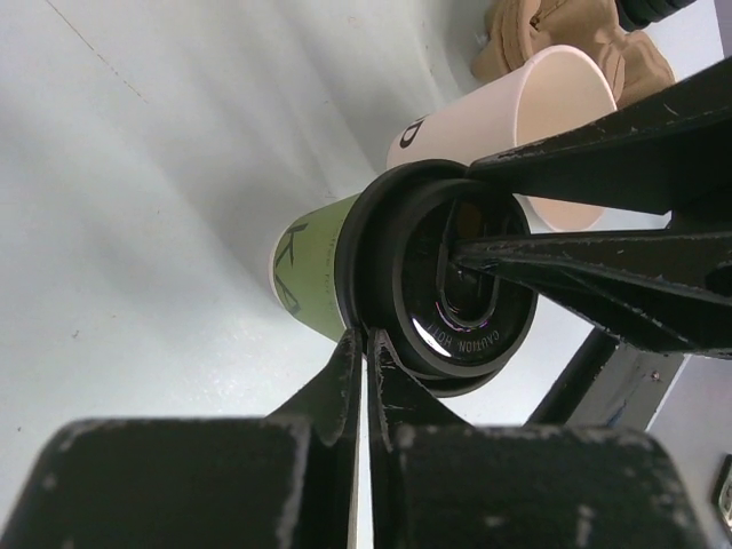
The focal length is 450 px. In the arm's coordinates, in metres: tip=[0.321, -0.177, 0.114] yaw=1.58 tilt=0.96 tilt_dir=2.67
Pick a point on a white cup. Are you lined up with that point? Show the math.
White cup: pixel (561, 92)
Spot straight below the gripper: (313, 316)
Error right in the image ≈ 0.135 m
Error up in the image ≈ 0.108 m
Image right, in the arm's axes = (cos(yaw), sin(yaw)) = (cos(1.58), sin(1.58)) = (-0.009, 1.000)
Image up, in the arm's axes = (-sin(yaw), cos(yaw)) = (-1.000, -0.009)
Move = error right × image right + error up × image up = 0.135 × (-0.009, 1.000) + 0.108 × (-1.000, -0.009) = (-0.109, 0.134) m
New position = tip + move = (0.321, -0.177) + (-0.109, 0.134) = (0.212, -0.043) m
Distance to move = √((-0.109)² + 0.134²) = 0.173 m
Lined up (within 0.02 m)? 0.173 ≥ 0.02, so no
